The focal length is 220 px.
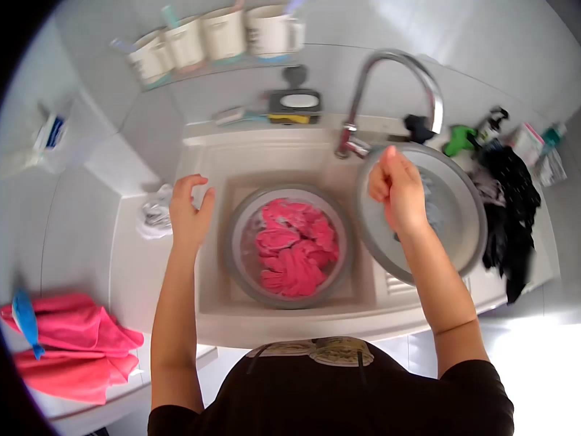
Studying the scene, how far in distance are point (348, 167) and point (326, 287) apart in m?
0.358

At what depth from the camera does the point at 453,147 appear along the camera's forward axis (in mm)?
604

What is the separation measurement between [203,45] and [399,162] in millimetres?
410

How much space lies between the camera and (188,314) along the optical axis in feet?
1.039

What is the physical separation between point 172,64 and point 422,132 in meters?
0.707

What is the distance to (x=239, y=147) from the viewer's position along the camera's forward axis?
64.9 centimetres

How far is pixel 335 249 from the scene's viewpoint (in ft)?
2.201

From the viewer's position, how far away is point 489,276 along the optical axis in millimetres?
461

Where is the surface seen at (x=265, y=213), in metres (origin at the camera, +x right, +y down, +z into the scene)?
(-0.080, -0.014, 0.717)

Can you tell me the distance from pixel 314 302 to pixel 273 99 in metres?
0.556

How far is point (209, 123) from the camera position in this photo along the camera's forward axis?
59.6cm

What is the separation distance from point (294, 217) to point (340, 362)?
0.514m

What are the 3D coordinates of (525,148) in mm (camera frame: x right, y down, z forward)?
(955, -303, 491)

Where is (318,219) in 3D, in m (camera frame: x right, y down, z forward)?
(0.088, 0.004, 0.694)

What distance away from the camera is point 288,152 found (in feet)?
2.154

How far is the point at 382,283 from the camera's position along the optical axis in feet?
1.693

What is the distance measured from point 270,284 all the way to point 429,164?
0.670 metres

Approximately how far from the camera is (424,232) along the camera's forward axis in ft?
0.827
